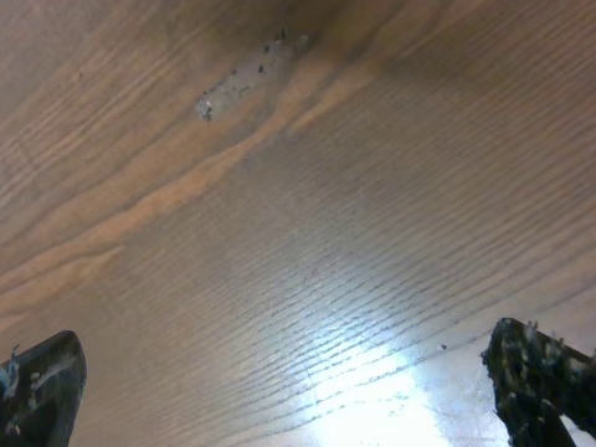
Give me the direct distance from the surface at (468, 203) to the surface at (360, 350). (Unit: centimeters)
My estimate is 11 cm.

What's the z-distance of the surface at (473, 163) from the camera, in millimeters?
Around 235 mm.

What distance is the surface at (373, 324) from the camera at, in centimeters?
26 cm, roughly.

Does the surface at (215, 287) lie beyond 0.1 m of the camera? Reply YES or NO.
YES

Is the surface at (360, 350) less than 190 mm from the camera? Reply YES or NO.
NO

